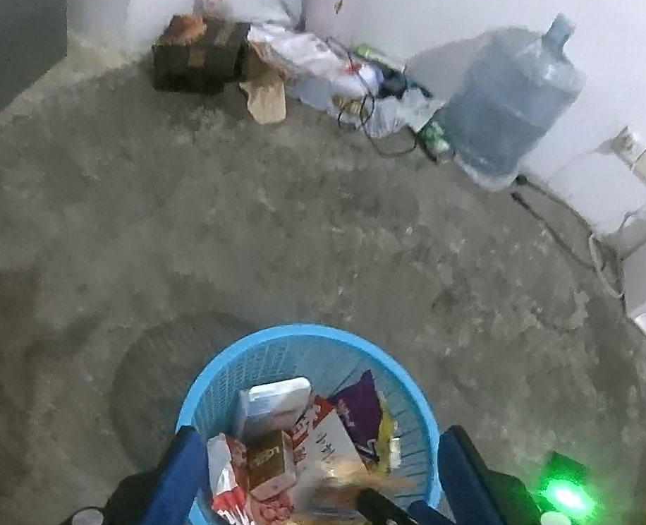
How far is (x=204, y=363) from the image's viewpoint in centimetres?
55.3

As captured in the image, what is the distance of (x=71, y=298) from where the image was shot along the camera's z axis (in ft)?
1.76

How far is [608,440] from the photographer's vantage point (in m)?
0.73

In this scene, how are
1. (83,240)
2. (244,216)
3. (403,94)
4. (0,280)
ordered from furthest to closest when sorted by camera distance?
(403,94), (244,216), (83,240), (0,280)

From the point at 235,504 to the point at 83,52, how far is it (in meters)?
1.05

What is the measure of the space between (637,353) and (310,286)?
3.113ft

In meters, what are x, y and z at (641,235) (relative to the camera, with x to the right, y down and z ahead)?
(0.988, -0.126, 1.082)

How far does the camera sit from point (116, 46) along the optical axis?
873 millimetres

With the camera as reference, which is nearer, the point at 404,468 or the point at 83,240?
the point at 404,468

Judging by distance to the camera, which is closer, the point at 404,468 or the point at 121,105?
the point at 404,468

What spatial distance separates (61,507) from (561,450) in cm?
82.8

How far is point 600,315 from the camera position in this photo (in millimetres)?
952

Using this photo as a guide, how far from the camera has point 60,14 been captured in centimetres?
72.8

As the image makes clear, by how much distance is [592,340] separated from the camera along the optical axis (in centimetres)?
88.3

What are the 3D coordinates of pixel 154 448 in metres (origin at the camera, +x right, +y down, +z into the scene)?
(-0.209, 0.223, 0.466)

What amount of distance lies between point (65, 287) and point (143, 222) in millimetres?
164

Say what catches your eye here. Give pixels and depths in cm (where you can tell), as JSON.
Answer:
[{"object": "cardboard box", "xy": [198, 52], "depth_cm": 79.3}, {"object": "white carton", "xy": [275, 401], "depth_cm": 42.3}, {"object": "small brown box", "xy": [271, 463]}, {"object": "concrete floor", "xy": [244, 249], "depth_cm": 68.1}, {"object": "water jug", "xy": [515, 101]}, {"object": "purple packet", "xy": [362, 411], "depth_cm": 41.4}]

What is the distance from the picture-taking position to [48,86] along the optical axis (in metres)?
0.77
